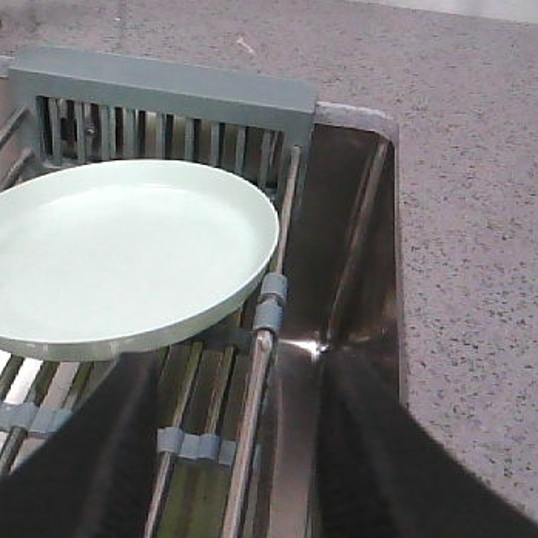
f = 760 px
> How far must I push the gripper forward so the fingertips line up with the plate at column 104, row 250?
roughly 29.7cm
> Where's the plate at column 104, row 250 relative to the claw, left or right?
left
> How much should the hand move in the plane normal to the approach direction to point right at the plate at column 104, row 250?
left: 7.6cm and down: 10.3cm
